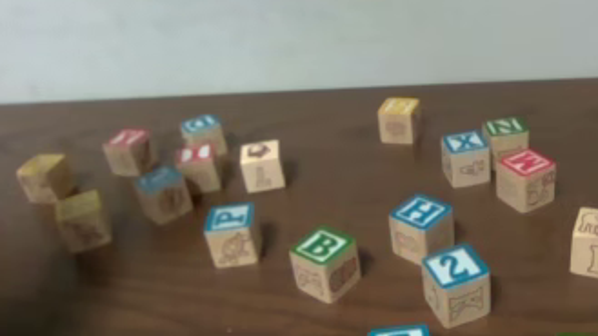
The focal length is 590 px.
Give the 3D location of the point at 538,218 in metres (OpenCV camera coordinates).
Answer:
(0.162, 0.034, 0.381)

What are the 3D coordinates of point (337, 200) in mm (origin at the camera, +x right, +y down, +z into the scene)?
(30, 25, 448)

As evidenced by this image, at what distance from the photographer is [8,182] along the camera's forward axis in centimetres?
57.8

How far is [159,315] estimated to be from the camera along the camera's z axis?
0.375 metres

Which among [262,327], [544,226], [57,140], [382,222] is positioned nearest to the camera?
[262,327]

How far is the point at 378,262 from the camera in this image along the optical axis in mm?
375

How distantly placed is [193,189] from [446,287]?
0.814ft

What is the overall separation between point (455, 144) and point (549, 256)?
0.113m

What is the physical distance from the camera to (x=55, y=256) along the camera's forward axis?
0.456 meters

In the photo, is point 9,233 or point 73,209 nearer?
point 73,209

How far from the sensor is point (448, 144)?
1.400ft

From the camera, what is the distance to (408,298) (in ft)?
1.120

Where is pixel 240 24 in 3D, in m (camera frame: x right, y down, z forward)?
(-0.058, -0.149, 0.631)

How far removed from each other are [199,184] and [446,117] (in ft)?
0.750

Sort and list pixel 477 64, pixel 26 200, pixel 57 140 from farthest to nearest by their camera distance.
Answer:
pixel 57 140 > pixel 477 64 > pixel 26 200

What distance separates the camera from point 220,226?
39.1 cm

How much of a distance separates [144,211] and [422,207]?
0.234m

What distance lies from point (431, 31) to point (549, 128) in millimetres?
161

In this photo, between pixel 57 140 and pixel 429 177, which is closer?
pixel 429 177

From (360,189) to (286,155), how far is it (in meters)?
0.096

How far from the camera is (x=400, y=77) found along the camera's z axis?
0.613m

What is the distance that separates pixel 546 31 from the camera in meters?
0.548
